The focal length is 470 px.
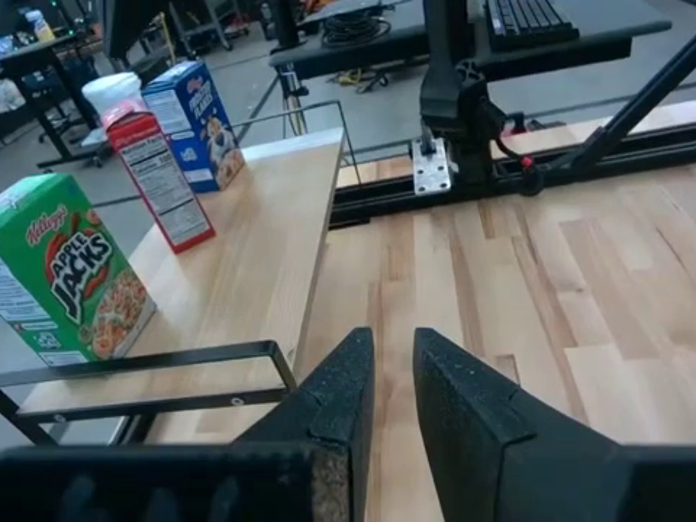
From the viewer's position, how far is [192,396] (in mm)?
287

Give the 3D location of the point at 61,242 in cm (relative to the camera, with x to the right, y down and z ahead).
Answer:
(-17.8, -1.1, 29.2)

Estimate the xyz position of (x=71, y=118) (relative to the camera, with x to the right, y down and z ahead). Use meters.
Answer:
(-2.364, -1.223, 4.012)

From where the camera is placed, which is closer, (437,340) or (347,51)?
(437,340)

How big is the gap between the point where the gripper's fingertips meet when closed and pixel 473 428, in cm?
4.3

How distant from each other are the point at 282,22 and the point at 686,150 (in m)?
0.81

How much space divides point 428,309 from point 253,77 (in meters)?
4.25

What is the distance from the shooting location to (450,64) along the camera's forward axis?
1.818ft

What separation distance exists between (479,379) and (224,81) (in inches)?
189.17

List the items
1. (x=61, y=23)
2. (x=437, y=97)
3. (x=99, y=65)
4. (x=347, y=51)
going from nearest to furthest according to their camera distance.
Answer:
(x=437, y=97), (x=347, y=51), (x=61, y=23), (x=99, y=65)

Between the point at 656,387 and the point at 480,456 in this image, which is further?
the point at 656,387

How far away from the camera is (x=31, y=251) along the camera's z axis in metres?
0.27

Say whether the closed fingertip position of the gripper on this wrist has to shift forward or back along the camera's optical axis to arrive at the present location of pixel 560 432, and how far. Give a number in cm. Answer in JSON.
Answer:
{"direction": "back", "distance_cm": 4.9}

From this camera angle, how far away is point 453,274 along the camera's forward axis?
0.54 meters

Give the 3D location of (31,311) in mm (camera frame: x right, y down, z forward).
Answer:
(-190, 30, 280)

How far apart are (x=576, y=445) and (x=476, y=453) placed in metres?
0.01

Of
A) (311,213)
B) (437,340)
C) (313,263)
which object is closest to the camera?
(437,340)

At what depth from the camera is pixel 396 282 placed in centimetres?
55.4

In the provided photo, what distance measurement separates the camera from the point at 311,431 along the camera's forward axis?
6.1 cm

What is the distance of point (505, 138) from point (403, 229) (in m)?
0.27

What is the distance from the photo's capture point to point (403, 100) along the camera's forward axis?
11.138 ft

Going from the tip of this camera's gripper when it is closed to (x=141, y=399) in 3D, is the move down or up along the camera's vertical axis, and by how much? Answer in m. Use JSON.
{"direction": "down", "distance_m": 0.067}

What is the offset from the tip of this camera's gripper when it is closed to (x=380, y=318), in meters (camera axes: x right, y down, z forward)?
(0.025, 0.042, 0.402)

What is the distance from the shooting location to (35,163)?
439.8cm

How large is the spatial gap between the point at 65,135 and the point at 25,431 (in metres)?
4.63

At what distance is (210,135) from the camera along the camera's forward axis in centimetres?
50.6
